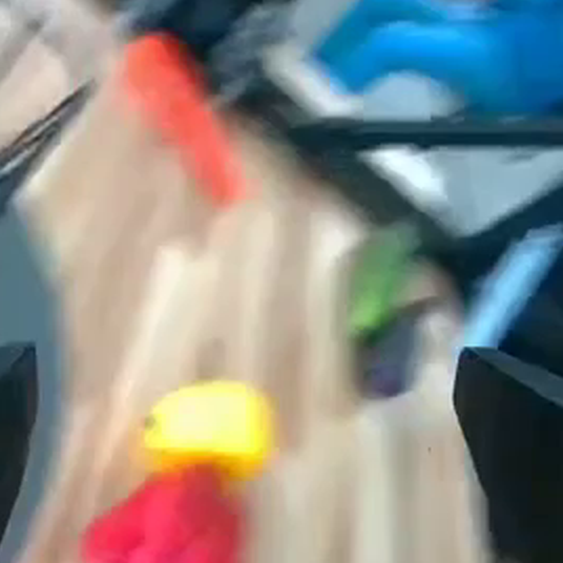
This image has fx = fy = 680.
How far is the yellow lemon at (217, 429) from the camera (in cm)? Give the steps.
True span ≈ 6.6 cm
Edges: (146, 429), (272, 429)
Span in the image = 272 − 146 = 126 px
Depth = focal length × true span ÷ span in the image = 680 × 6.6 ÷ 126 = 35.6 cm
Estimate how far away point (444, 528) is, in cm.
47.5
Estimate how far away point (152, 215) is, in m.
0.453
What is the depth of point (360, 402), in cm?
49.1
